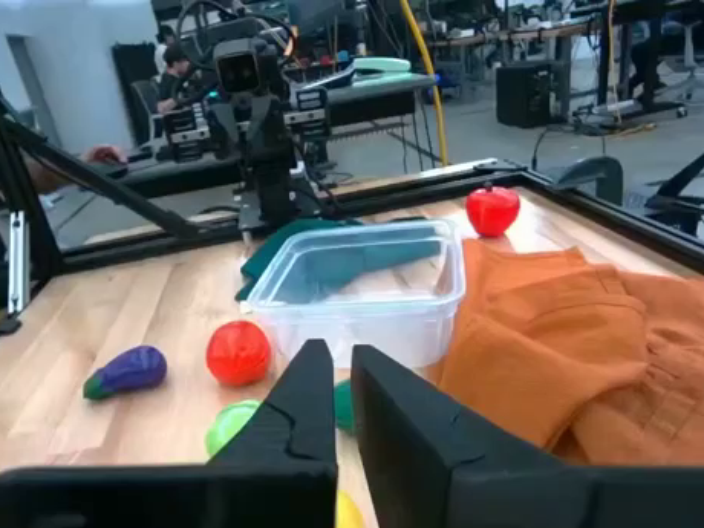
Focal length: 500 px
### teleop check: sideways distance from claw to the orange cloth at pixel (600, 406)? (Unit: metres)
Right by 0.154 m.

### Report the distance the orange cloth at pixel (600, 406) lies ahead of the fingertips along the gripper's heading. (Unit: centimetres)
Around 12.5 cm.

